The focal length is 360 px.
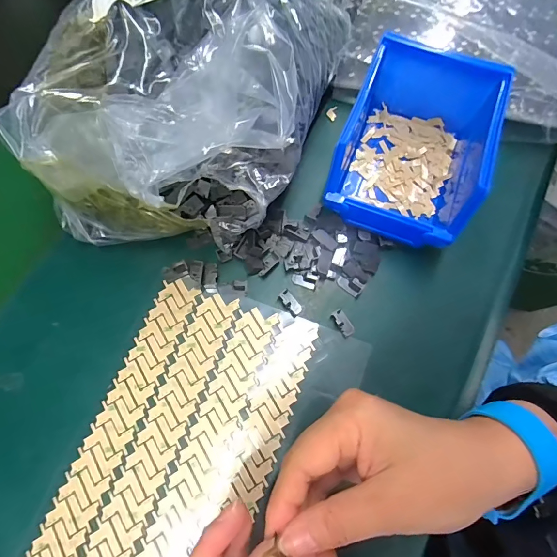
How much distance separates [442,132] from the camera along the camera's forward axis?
1.098 feet

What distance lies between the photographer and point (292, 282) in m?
0.295

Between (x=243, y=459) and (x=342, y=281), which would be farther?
(x=342, y=281)

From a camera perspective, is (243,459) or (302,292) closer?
(243,459)

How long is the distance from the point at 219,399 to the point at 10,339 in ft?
0.555

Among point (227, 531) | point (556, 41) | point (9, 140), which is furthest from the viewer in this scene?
point (556, 41)

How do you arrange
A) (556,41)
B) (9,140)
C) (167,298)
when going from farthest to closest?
(556,41) > (167,298) > (9,140)

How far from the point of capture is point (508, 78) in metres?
0.273

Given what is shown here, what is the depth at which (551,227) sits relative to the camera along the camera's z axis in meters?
0.440

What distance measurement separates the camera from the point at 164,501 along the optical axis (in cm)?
24.7

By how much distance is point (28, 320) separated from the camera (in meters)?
0.283

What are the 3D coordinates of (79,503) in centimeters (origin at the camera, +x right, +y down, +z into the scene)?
(-13.7, 15.4, 24.6)

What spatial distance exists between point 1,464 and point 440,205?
1.329ft

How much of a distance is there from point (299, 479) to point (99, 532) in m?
0.168

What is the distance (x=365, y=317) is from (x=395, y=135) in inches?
6.93

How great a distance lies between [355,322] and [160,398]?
0.527ft

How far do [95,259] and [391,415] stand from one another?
0.258 meters

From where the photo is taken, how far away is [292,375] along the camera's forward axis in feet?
0.895

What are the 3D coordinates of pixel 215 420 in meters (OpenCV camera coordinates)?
(-0.046, 0.105, 0.264)

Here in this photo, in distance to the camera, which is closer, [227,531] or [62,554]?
[227,531]

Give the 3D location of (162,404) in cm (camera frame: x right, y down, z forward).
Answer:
(-8.7, 9.4, 26.6)

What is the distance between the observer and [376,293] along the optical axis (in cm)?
29.4

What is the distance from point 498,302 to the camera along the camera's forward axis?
0.284m
